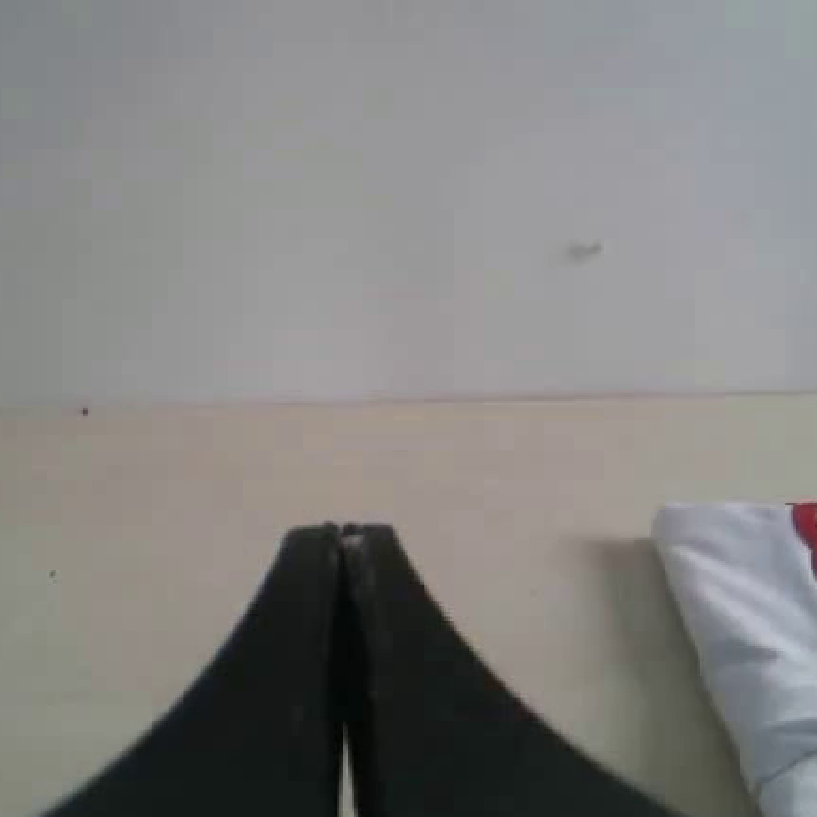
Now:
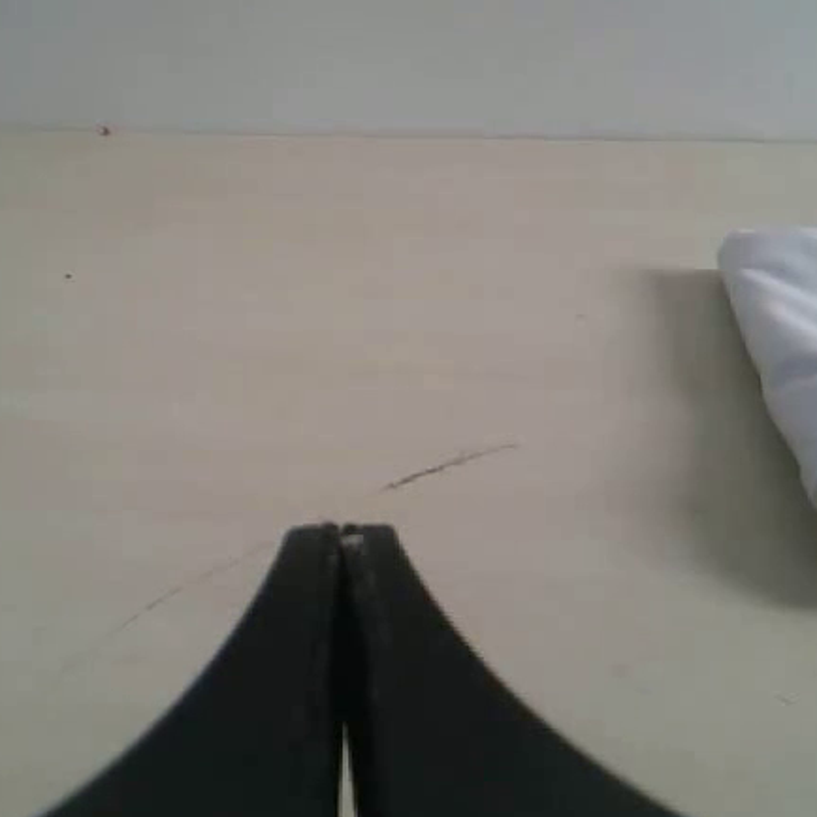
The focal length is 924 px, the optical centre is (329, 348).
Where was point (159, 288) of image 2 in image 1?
[137, 581]
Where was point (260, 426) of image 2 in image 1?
hidden
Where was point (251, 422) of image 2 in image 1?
hidden
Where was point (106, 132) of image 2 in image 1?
[86, 412]
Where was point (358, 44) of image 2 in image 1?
[315, 327]
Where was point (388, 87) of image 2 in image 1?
[345, 362]
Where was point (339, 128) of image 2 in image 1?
[302, 398]
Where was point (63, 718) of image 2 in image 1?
out of view
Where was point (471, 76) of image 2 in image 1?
[419, 350]
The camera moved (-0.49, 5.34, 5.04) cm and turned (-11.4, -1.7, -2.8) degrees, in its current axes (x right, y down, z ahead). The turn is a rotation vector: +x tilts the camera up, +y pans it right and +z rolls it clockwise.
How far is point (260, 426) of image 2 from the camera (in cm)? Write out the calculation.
Same point in image 1: hidden, so can't triangulate
Estimated depth ~ 41.3 cm
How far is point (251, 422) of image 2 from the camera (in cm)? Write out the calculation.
Same point in image 1: hidden, so can't triangulate
Estimated depth ~ 41.6 cm
